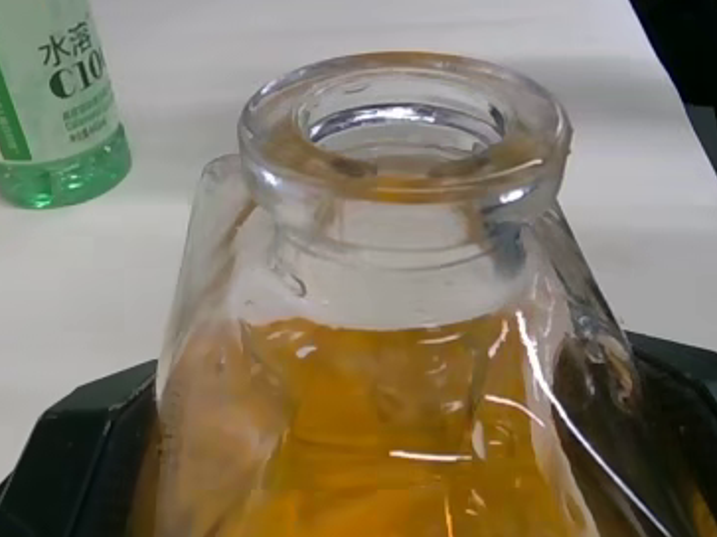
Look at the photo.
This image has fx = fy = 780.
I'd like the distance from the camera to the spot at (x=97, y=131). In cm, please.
About 34.1 cm.
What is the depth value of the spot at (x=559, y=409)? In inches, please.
3.1 in from the camera.
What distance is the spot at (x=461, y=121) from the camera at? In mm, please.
The spot at (x=461, y=121) sits about 92 mm away.
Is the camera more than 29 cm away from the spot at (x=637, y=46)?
Yes
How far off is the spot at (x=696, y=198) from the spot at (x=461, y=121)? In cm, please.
That's roughly 25.3 cm.
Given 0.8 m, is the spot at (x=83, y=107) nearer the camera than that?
Yes
